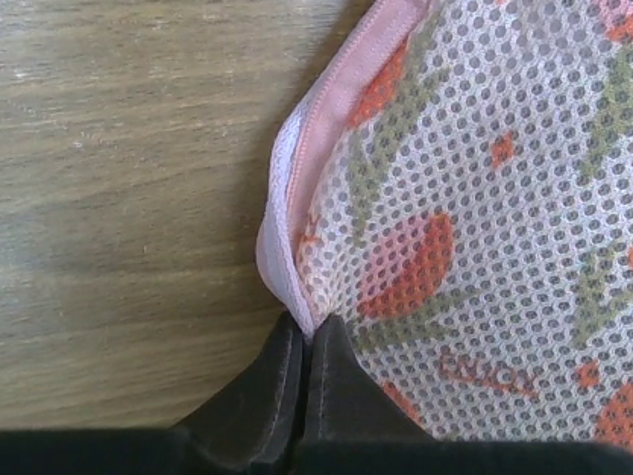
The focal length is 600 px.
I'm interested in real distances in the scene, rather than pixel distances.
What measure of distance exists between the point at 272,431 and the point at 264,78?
3.31 inches

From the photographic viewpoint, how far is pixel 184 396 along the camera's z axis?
15.6cm

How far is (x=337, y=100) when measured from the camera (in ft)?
0.440

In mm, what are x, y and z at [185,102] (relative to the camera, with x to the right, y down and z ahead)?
(-29, -30, 132)

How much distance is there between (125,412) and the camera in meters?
0.153

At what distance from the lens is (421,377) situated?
0.141 metres

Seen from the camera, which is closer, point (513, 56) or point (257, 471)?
point (257, 471)

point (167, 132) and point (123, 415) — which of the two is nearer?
point (167, 132)

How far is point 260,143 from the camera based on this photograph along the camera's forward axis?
13.9cm

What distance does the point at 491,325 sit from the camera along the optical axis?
0.134 metres

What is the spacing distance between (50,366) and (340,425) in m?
0.094

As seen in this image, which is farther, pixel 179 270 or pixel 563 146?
pixel 179 270

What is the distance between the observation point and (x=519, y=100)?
0.125 meters

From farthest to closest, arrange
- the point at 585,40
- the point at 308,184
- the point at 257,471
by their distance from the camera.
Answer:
1. the point at 308,184
2. the point at 585,40
3. the point at 257,471

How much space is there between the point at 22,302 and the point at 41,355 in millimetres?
14

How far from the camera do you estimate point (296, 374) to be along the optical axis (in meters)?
0.103

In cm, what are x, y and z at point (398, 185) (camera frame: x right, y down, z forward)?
(1.9, -1.2, 13.5)

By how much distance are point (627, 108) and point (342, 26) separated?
0.208 feet

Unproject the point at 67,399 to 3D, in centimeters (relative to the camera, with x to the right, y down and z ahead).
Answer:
(-6.2, 4.0, 14.9)

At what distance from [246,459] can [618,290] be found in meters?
0.095

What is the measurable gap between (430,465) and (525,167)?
10.7cm

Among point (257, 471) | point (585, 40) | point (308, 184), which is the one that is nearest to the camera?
point (257, 471)

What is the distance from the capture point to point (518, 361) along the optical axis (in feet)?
0.439
